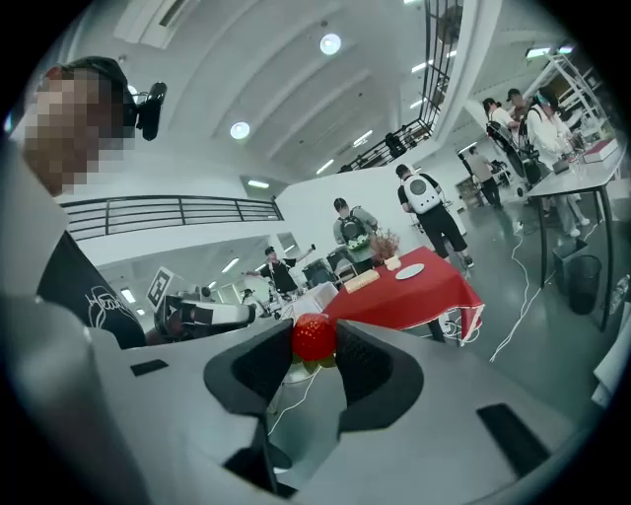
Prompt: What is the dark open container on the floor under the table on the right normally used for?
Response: Holding rubbish

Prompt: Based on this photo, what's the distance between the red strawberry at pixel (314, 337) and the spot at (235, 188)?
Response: 508 cm

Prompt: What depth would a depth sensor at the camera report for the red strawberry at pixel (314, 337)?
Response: 9 cm

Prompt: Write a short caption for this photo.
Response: Robot gripper in a busy indoor hall

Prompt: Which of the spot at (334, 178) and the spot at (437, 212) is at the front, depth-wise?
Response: the spot at (437, 212)

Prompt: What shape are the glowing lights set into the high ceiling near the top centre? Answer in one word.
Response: Round

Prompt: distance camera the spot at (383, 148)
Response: 447 cm

